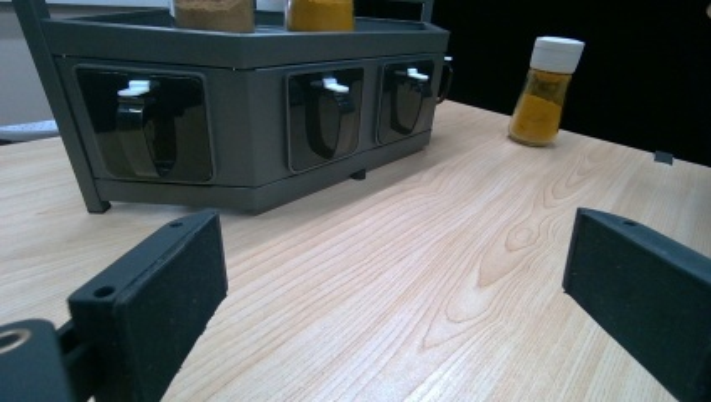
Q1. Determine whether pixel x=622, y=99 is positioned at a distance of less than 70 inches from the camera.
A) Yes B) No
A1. A

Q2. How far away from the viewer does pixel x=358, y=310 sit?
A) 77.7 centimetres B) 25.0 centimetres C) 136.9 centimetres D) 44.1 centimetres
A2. B

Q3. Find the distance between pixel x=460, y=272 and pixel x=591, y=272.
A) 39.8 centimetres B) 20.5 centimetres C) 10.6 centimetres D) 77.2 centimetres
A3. B

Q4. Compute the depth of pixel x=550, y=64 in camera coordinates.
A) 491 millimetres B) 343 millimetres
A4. A

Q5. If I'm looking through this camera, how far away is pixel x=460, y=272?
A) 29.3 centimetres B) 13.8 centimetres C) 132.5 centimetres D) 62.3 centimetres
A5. A

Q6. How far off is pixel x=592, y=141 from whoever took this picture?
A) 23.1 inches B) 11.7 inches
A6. A

